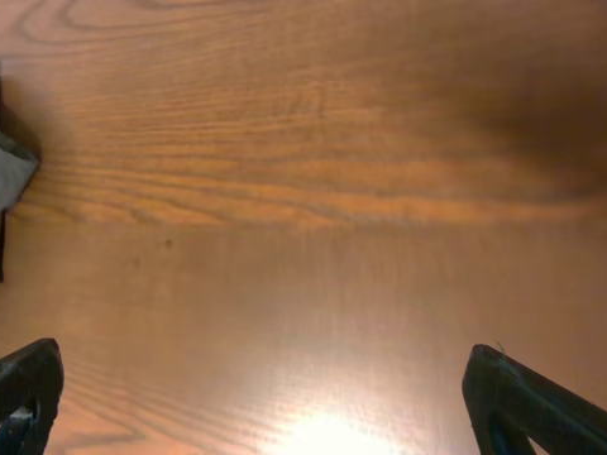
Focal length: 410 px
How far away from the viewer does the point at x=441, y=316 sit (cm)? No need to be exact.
about 27 centimetres

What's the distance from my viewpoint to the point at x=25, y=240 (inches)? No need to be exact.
about 16 inches

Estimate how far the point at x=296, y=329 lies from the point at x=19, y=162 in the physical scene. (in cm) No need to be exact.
about 34 centimetres

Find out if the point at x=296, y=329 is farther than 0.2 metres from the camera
yes

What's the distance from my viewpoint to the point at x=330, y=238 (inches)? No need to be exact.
about 12 inches

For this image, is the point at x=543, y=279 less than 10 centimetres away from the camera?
no

